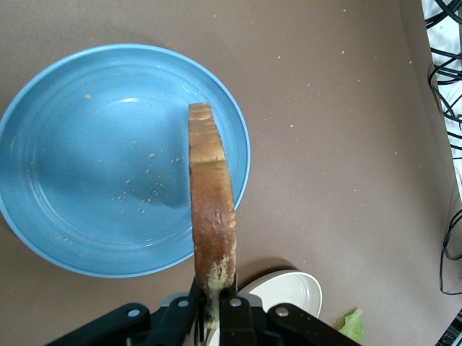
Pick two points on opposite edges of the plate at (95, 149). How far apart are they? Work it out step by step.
True size ≈ 19.7 cm
Edge pixels: (124, 44), (124, 277)
Apparent size = 277 - 44 = 233 px
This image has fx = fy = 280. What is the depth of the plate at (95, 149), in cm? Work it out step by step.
Depth = focal length · true size / apparent size = 280 · 19.7 / 233 = 23.7 cm
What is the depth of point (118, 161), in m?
0.237
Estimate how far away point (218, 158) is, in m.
0.127
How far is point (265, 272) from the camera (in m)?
0.391
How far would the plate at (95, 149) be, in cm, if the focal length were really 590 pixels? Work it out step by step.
Depth = focal length · true size / apparent size = 590 · 19.7 / 233 = 49.9 cm
